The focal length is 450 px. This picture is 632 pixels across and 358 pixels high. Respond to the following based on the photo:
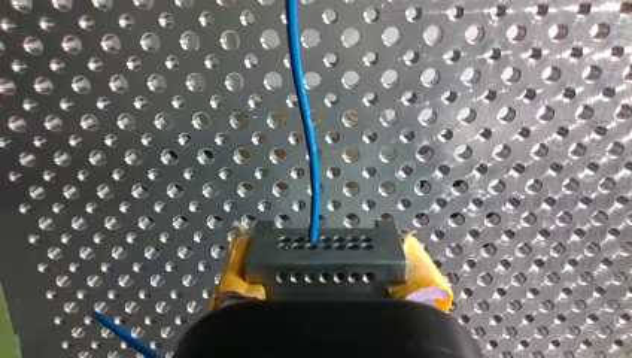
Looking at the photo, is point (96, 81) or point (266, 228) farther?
point (96, 81)

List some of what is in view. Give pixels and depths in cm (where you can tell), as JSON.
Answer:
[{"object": "dark grey connector", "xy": [327, 252], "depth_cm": 12.7}, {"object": "blue cable", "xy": [306, 112]}]

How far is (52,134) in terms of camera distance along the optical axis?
24.4 centimetres

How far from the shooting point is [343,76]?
0.231m

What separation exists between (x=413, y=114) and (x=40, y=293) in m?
0.253

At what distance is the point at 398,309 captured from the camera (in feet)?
0.290

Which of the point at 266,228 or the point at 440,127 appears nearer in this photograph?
the point at 266,228

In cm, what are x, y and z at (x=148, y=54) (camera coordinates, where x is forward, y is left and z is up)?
(22.7, 8.5, 6.9)

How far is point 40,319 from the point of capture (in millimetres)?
293

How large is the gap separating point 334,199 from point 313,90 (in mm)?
62

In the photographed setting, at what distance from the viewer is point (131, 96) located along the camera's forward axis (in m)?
0.235

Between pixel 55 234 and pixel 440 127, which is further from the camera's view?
pixel 55 234

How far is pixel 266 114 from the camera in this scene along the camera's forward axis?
0.778 ft

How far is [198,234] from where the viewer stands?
10.57 inches

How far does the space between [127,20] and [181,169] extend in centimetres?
7.9

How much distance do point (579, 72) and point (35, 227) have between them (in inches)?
12.26

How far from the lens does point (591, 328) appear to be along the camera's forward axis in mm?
285

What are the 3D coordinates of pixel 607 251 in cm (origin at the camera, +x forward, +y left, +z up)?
(26.4, -17.0, -3.5)
